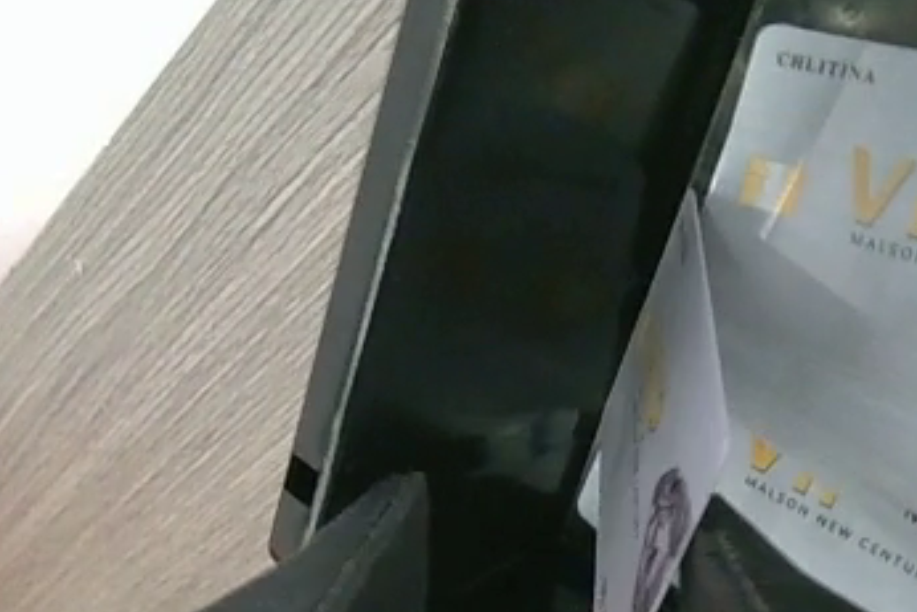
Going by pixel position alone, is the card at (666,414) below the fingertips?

No.

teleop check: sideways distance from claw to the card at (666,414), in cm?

Right 1.8 cm.

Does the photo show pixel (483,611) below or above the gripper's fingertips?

Below.

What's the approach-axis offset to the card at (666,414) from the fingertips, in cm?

About 2.0 cm.

